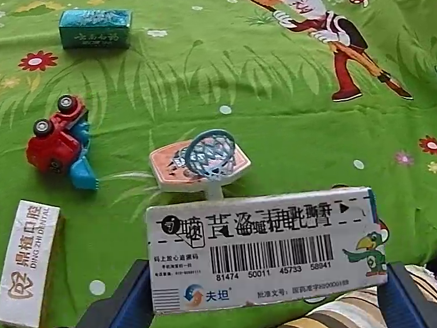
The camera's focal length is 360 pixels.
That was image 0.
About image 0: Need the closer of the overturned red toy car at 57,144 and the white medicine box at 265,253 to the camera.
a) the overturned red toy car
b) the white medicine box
b) the white medicine box

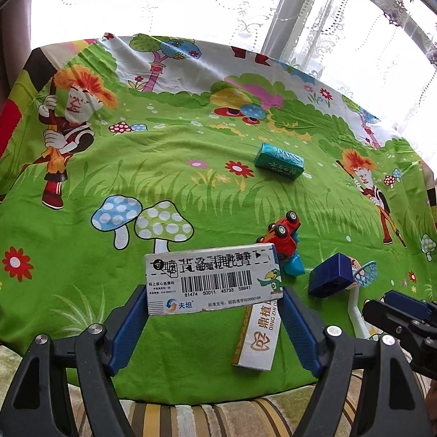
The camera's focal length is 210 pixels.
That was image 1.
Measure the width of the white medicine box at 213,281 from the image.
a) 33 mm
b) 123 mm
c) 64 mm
a) 33 mm

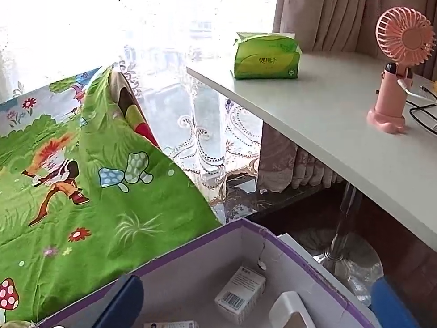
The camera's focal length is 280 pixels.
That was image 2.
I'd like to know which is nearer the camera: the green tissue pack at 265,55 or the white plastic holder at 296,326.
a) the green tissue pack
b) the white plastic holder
b) the white plastic holder

